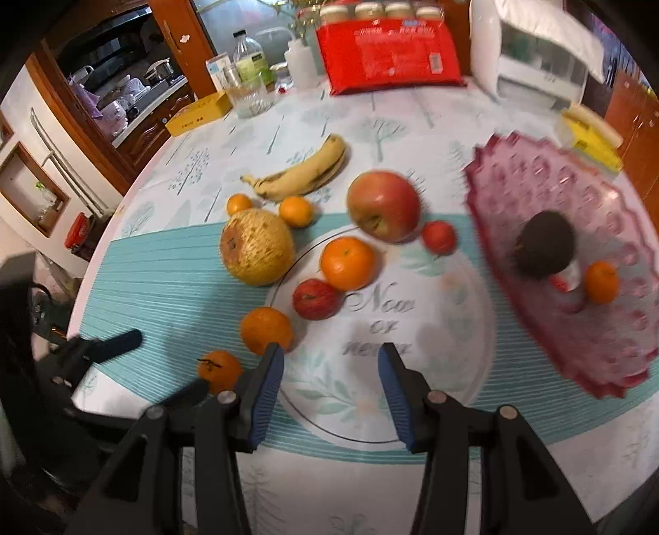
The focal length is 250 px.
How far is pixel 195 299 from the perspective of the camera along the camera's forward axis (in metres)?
0.248

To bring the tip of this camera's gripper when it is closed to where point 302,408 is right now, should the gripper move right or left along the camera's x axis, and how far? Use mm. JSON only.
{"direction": "left", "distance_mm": 23}

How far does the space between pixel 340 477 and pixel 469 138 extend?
1.432ft

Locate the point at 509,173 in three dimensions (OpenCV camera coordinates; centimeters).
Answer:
(18.6, -11.5, 19.4)

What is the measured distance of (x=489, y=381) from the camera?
6.36 inches

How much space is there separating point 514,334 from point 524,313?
7.9 cm

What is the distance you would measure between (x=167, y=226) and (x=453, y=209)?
38.4 centimetres

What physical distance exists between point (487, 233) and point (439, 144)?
0.219 m

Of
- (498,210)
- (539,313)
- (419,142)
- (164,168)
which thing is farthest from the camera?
(164,168)

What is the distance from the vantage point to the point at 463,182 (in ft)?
0.822

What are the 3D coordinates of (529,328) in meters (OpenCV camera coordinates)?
(0.115, 0.026, 0.111)

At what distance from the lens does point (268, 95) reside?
411 millimetres

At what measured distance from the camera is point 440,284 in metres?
0.206

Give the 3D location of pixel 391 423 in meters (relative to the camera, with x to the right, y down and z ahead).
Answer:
(0.046, 0.106, 0.166)

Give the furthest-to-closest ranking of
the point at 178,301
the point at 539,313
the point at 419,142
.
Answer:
the point at 419,142 → the point at 178,301 → the point at 539,313

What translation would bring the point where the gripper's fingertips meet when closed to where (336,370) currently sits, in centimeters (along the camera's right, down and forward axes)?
(0.4, 3.3, 6.2)

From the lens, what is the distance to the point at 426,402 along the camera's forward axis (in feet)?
0.248

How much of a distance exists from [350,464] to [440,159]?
1.132ft

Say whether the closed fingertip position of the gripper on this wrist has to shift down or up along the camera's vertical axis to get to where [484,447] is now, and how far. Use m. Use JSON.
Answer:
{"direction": "down", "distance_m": 0.021}

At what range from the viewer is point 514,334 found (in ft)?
0.565

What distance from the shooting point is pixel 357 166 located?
288 mm

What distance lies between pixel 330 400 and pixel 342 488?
0.076 m

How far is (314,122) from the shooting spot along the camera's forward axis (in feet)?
1.183

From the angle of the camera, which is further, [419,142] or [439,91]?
[439,91]

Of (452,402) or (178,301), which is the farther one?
(178,301)

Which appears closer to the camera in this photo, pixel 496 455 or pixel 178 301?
pixel 496 455

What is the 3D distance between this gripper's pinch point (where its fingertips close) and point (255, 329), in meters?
0.077
